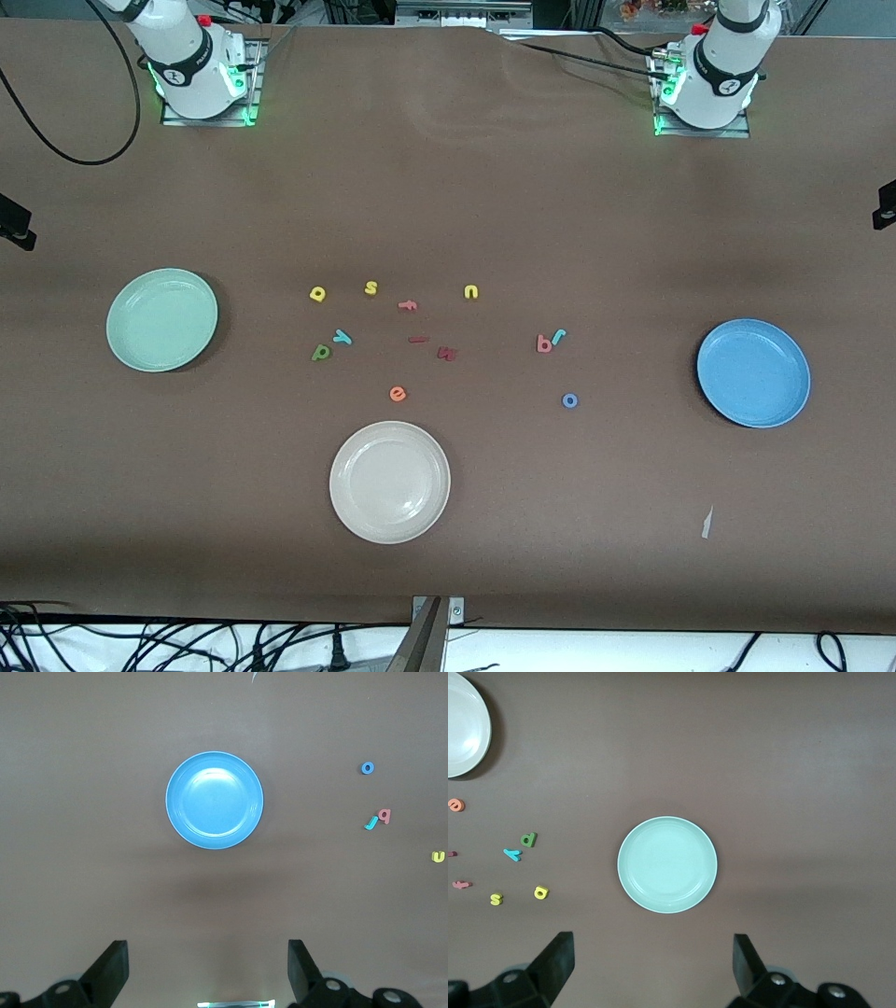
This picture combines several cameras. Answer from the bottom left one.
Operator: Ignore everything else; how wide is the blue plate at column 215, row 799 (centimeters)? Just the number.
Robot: 19.9
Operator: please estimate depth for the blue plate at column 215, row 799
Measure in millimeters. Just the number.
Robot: 566
